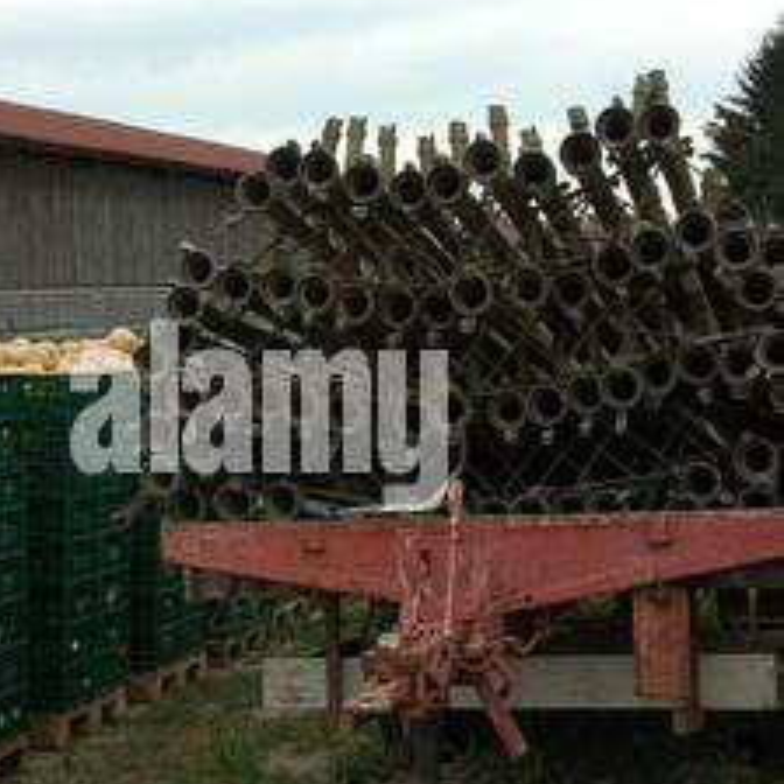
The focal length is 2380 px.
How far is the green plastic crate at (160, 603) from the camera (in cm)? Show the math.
Edges: (131, 602), (188, 602)
True size ≈ 33.6 cm
Size in the image = 188 − 131 = 57 px
Depth = focal length × true size / size in the image = 2380 × 33.6 / 57 = 1402.9 cm
